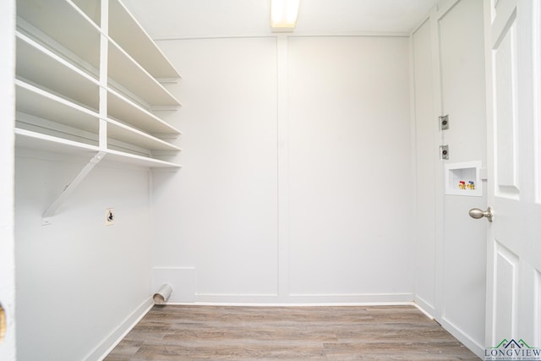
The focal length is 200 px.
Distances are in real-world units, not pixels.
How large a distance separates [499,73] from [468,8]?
0.90 m

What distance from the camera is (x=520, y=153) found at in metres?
0.74

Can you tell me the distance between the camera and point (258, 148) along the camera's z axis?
5.97 ft

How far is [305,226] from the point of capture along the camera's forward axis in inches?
71.0

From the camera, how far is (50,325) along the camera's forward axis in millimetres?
1007

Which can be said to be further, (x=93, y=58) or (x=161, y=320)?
(x=161, y=320)

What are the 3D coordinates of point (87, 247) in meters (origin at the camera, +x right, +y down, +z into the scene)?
(-1.13, 0.41, 1.21)

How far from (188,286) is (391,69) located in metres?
2.74

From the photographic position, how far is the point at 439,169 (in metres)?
1.54

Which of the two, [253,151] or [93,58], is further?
[253,151]

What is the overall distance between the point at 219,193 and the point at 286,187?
2.04 feet

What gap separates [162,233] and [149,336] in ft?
2.50

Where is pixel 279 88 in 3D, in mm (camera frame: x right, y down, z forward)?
(82, -850, 1807)

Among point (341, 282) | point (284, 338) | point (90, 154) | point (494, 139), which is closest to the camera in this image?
point (494, 139)

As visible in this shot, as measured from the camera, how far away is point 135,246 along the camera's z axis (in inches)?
63.9

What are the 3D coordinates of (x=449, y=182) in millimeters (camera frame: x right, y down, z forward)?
(1337, 13, 1464)

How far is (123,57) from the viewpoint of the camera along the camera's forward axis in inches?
44.2

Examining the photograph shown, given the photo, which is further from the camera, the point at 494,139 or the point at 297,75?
the point at 297,75

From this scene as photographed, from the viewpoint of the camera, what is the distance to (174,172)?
5.99ft

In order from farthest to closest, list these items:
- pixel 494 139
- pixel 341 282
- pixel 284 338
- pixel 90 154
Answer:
pixel 341 282 → pixel 284 338 → pixel 90 154 → pixel 494 139

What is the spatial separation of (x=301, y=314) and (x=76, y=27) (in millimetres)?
2316

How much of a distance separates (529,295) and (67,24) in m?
2.19

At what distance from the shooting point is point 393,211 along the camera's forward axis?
5.91 ft
